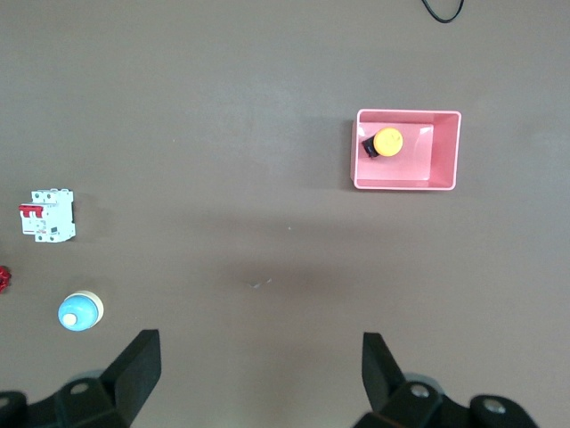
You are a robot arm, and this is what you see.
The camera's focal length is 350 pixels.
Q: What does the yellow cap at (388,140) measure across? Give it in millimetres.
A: ~39 mm
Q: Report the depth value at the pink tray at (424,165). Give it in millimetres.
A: ~549 mm
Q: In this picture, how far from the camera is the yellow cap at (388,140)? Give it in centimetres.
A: ~46 cm
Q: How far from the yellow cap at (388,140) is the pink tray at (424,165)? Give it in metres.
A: ~0.12 m
